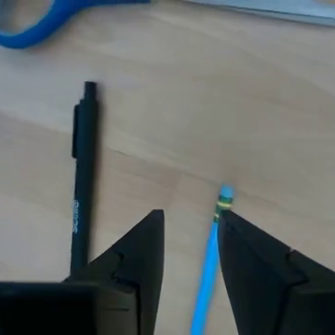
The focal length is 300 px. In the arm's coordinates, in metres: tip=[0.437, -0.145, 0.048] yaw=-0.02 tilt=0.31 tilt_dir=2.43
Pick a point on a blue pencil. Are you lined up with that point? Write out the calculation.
Blue pencil: at (208, 260)
Going straight down, the gripper lands at: (208, 190)
Error right in the picture: about 0.001 m
Error up in the picture: about -0.039 m
Picture right, in the arm's axes = (cos(yaw), sin(yaw)) = (cos(-0.02), sin(-0.02)) = (1.000, -0.020)
Picture up, in the arm's axes = (-sin(yaw), cos(yaw)) = (0.020, 1.000)
Move = error right * picture right + error up * picture up = 0.001 * (1.000, -0.020) + (-0.039) * (0.020, 1.000) = (0.000, -0.039) m
Goal = tip + move = (0.437, -0.145) + (0.000, -0.039) = (0.437, -0.184) m
Distance to move = sqrt(0.000^2 + (-0.039)^2) = 0.039 m
Lined up (within 0.02 m)? 0.039 >= 0.02, so no
